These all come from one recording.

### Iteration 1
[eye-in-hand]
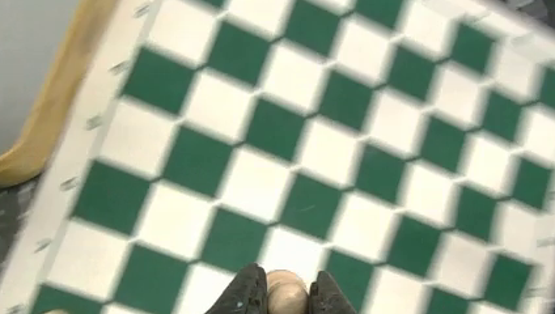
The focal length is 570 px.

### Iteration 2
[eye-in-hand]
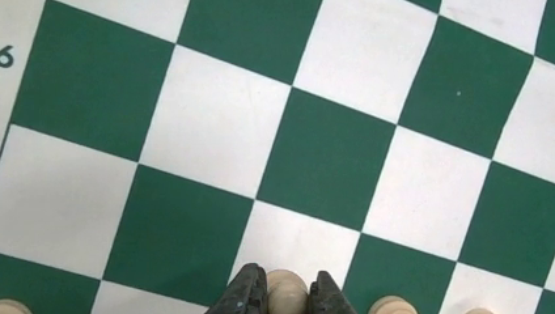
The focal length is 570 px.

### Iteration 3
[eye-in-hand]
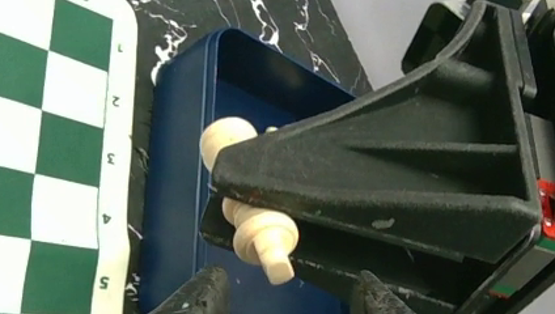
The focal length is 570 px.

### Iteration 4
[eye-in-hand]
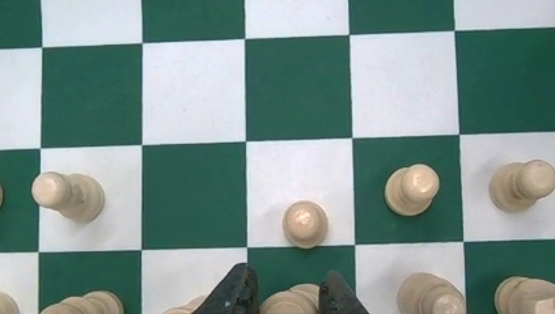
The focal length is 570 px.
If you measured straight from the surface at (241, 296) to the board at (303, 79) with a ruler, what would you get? Around 10.3 cm
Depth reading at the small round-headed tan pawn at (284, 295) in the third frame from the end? Around 14.6 cm
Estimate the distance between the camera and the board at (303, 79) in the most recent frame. Around 20.2 cm
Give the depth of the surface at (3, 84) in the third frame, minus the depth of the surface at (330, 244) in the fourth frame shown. 11.1 cm
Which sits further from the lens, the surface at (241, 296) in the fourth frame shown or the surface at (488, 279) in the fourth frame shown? The surface at (488, 279) in the fourth frame shown
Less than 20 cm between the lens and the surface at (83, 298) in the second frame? Yes
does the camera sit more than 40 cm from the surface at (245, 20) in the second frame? No
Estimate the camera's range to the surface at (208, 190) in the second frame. Around 17.5 cm
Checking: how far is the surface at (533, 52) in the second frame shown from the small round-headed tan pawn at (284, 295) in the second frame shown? Around 12.0 cm
